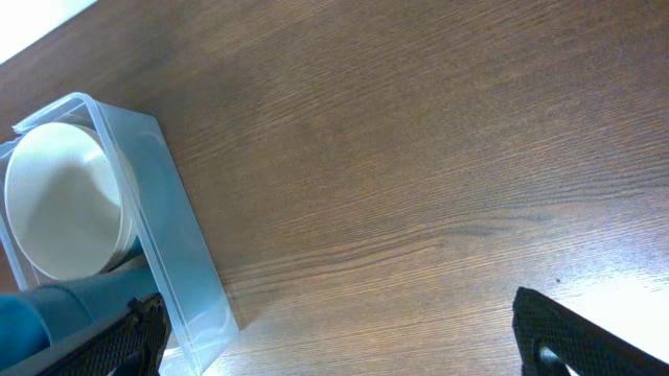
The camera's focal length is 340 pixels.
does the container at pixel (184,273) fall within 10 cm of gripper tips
No.

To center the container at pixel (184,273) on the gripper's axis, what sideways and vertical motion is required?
Left: 15.7 cm; down: 16.0 cm.

